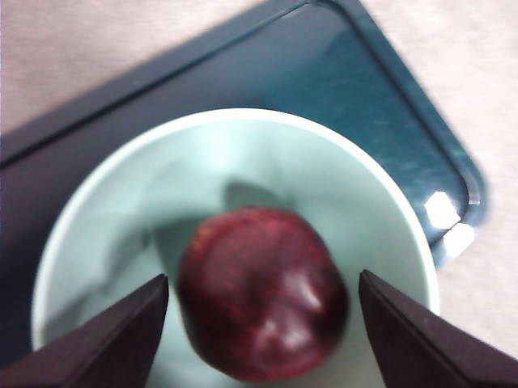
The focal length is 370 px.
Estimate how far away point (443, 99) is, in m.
0.217
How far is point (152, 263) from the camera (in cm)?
15.8
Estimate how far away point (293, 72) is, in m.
0.192
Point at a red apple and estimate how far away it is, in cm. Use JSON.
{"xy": [263, 294], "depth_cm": 10.7}
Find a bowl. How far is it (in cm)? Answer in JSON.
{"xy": [123, 230], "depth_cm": 13.7}
